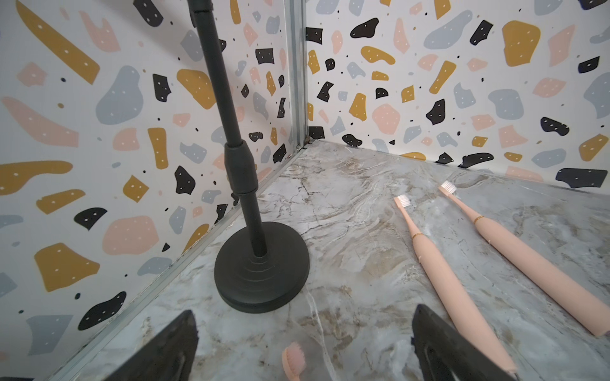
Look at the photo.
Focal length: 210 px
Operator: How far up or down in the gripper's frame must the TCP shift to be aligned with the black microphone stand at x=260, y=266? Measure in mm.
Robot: 87 mm down.
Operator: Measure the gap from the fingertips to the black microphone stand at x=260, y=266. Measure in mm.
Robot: 156 mm.
